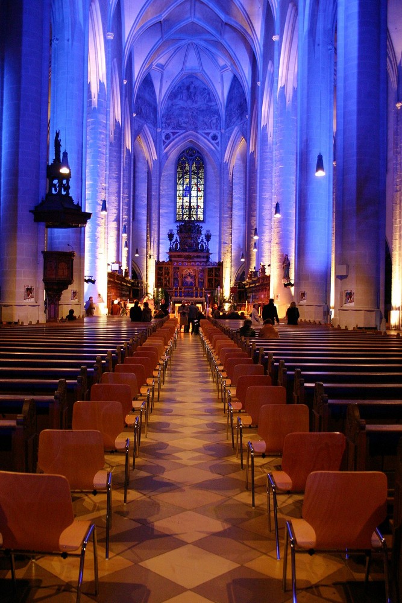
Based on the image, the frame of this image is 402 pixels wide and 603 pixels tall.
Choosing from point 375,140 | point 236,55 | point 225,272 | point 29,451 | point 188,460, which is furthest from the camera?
point 225,272

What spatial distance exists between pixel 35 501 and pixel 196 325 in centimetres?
2327

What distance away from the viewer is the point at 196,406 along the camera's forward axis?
8609 millimetres

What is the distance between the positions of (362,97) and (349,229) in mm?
3563

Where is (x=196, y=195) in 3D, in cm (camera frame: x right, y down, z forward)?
(-38, -947, 4891)

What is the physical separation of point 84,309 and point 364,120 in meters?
12.5

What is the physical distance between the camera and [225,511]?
422 centimetres

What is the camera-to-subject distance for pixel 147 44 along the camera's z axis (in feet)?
129

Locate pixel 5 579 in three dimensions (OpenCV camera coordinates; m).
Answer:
(-1.09, 1.56, 3.07)

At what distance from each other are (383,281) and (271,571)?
13.1 meters

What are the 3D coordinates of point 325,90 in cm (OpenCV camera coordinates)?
(479, -815, 2120)

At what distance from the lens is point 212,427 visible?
713 cm

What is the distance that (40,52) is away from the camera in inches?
619

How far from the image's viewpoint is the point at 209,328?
671 inches

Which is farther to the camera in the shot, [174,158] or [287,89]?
[174,158]

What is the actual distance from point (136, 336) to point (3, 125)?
9011 millimetres

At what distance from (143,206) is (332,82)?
84.5 ft

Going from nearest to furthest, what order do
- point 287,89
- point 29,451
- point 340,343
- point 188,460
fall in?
point 29,451, point 188,460, point 340,343, point 287,89

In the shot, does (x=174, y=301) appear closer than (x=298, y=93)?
No

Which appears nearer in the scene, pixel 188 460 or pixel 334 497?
pixel 334 497

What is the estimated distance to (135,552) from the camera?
347 centimetres

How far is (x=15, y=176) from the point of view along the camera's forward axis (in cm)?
1520

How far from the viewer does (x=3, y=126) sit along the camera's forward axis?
50.9ft
